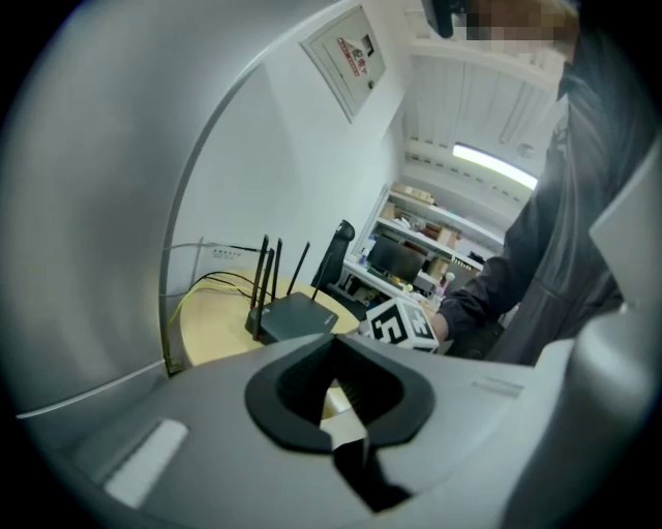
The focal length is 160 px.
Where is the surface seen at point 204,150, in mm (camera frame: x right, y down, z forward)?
(-348, -306, 297)

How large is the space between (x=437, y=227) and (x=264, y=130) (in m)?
2.451

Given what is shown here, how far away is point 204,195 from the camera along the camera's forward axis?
362mm

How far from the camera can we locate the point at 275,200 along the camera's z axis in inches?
22.80

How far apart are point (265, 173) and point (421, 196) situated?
1846 mm

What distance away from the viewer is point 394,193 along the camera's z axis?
1869 mm

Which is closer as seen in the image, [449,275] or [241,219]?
[241,219]

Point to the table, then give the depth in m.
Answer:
(212, 320), 0.280 m

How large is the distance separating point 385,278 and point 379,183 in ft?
3.829

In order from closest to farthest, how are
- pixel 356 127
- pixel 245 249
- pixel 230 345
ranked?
1. pixel 230 345
2. pixel 245 249
3. pixel 356 127

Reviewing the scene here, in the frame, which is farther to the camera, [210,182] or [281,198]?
[281,198]

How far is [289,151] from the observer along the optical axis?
50.5 cm

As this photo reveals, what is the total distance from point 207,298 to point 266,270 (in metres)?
0.227

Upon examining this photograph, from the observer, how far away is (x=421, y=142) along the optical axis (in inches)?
70.98

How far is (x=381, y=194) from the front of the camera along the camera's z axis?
195.9 cm

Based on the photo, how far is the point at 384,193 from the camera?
6.357 feet

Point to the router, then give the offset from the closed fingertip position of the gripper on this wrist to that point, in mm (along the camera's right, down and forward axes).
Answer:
(297,316), offset (-99, 88, 279)

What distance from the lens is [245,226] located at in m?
0.526

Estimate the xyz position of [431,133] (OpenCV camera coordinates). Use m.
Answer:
(1.350, -1.756, 1.547)
